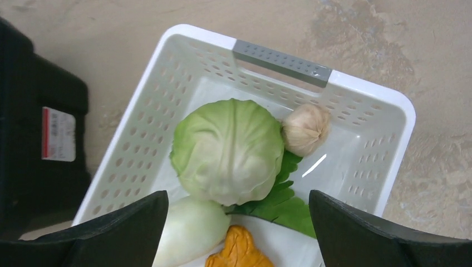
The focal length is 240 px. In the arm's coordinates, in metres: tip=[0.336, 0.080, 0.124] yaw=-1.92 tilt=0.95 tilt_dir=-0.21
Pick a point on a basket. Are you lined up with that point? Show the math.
Basket: at (209, 68)
Where the gripper would land if lowered straight down: (247, 194)
Offset right in the picture: about -0.045 m
Offset up in the picture: about 0.128 m
Picture right, in the arm's axes = (cos(yaw), sin(yaw)) = (cos(-1.92), sin(-1.92)) = (-0.342, -0.940)
Picture up, in the arm's axes = (-sin(yaw), cos(yaw)) = (0.940, -0.342)
Move = offset right * picture right + offset up * picture up = -0.045 * (-0.342, -0.940) + 0.128 * (0.940, -0.342) = (0.136, -0.001) m
Goal = tip + move = (0.336, 0.080) + (0.136, -0.001) = (0.472, 0.079) m
Length of the move = sqrt(0.136^2 + (-0.001)^2) = 0.136 m
Lined up (within 0.02 m)? 0.136 >= 0.02, so no
